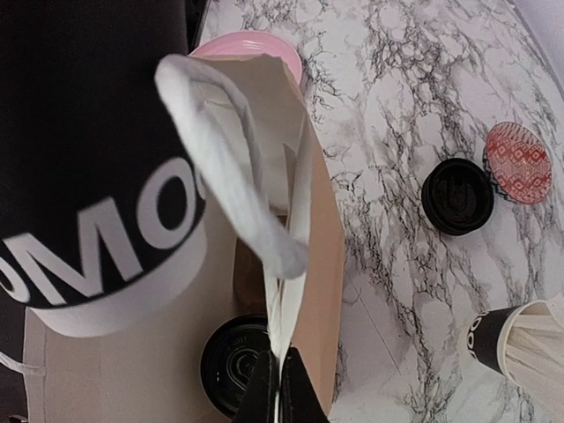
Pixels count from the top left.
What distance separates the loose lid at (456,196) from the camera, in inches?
About 12.8 in.

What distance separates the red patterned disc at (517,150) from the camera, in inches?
About 13.3 in.

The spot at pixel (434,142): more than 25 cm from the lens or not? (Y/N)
Y.

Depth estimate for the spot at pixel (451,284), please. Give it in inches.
About 12.9 in.

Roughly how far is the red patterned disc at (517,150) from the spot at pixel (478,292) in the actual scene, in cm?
About 21.4 cm.

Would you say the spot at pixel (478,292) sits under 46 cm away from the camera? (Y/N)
Y.

